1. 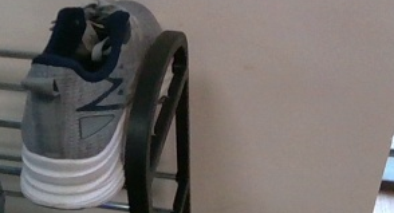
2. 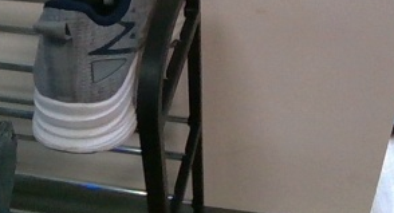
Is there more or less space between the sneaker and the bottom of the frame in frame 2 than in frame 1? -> more
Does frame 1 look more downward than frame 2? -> no
